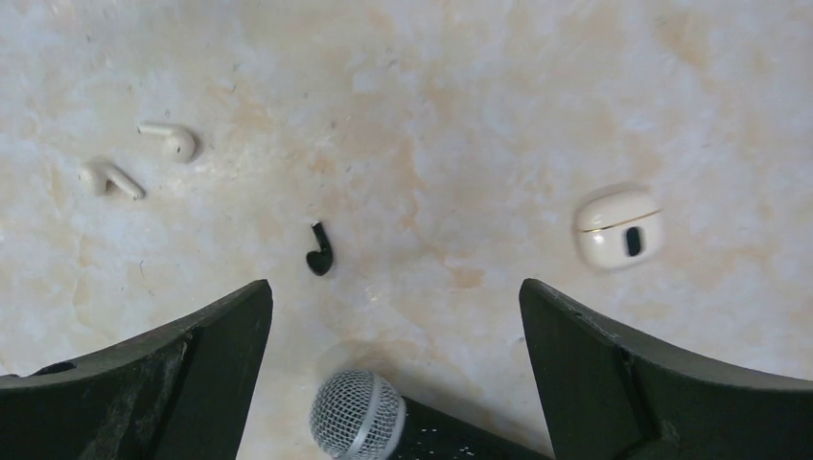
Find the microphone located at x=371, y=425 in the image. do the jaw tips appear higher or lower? higher
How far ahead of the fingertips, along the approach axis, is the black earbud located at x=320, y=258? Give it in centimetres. 6.6 centimetres
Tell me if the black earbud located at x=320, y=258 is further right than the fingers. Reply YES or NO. NO
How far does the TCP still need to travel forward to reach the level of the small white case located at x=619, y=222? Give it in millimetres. 84 millimetres
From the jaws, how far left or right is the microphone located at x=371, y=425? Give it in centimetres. left: 1.5 centimetres
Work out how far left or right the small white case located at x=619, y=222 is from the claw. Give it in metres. right: 0.133 metres
